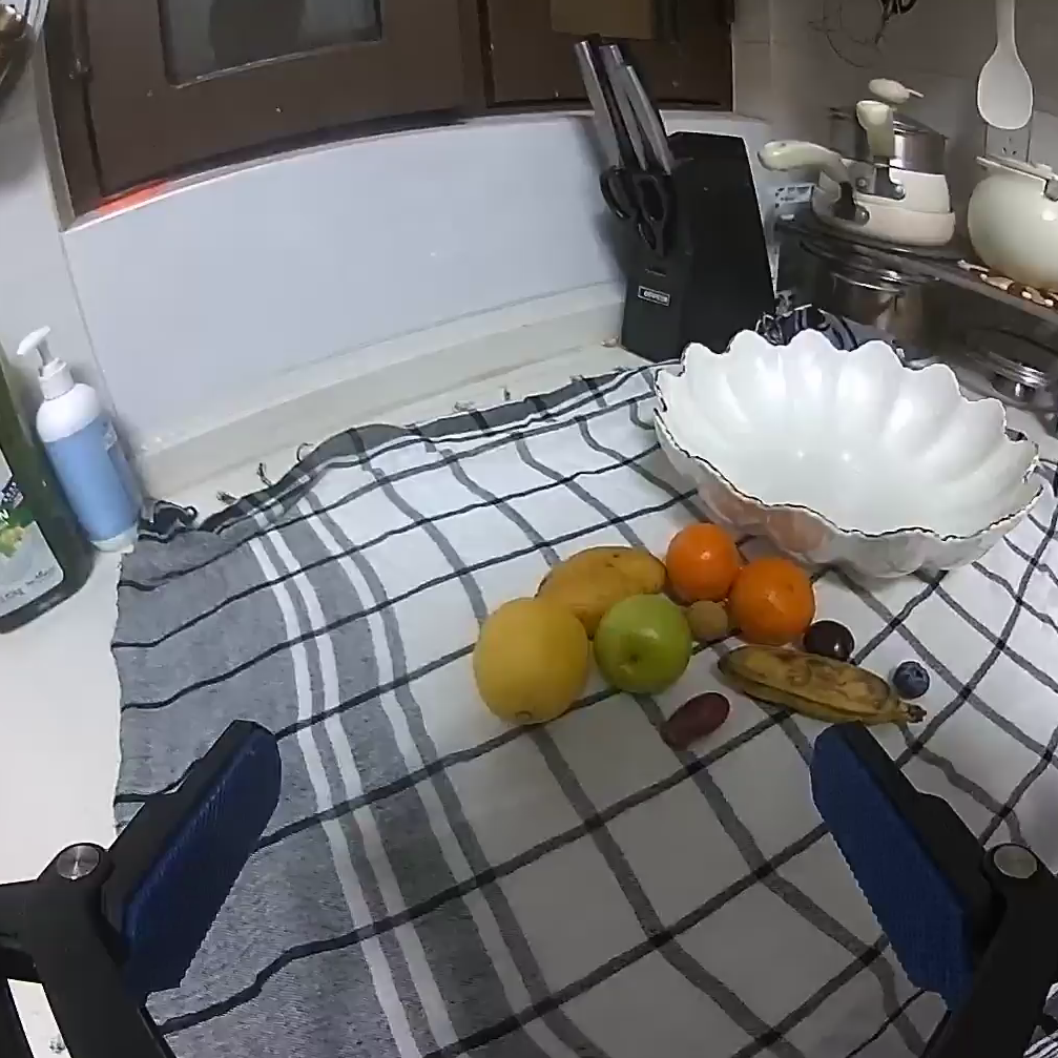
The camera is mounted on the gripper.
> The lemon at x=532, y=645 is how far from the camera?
28.6 cm.
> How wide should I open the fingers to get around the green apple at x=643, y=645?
4.8 cm.
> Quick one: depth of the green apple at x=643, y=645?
29.9 cm.
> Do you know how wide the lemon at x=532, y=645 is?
5.2 cm.
